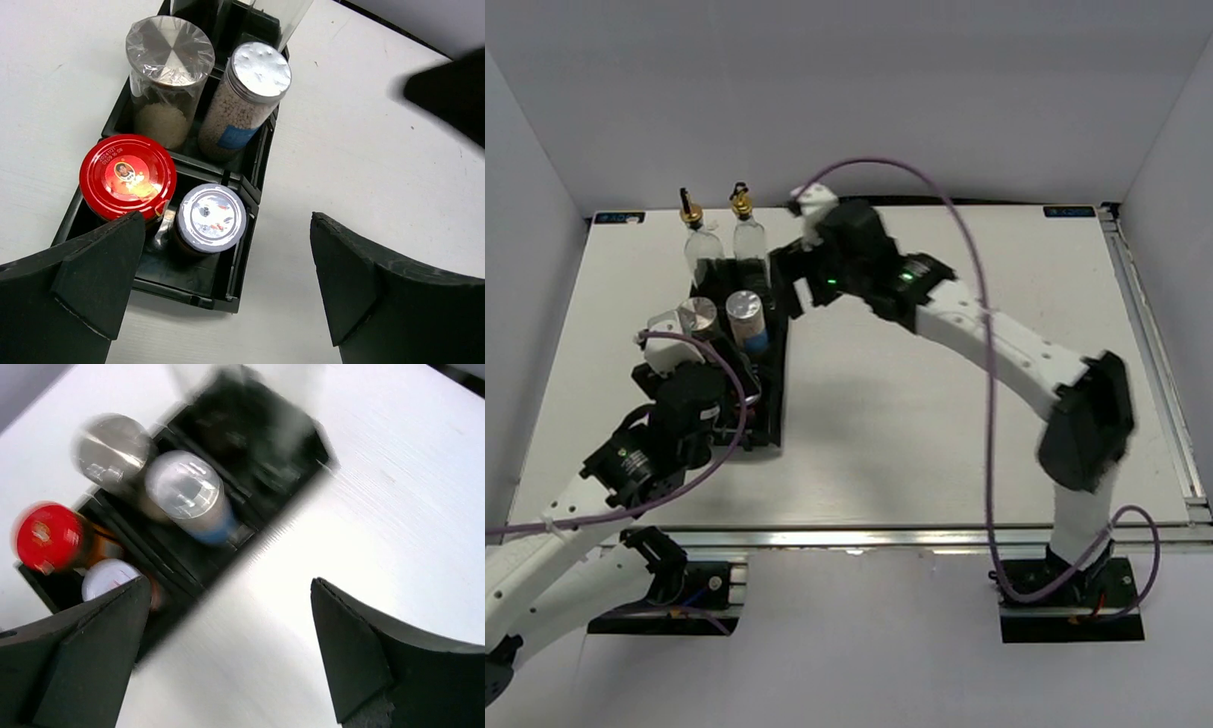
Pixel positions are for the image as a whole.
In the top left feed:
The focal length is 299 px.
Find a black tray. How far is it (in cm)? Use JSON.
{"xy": [191, 279], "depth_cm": 32.8}
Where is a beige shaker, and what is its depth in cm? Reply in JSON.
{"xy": [168, 55], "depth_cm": 22.7}
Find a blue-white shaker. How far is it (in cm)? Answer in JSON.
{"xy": [253, 84], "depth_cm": 24.2}
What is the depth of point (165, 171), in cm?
21.8
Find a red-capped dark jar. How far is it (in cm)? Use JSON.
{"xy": [127, 176], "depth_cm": 20.7}
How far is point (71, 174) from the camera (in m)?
0.33
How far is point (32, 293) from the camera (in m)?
0.07
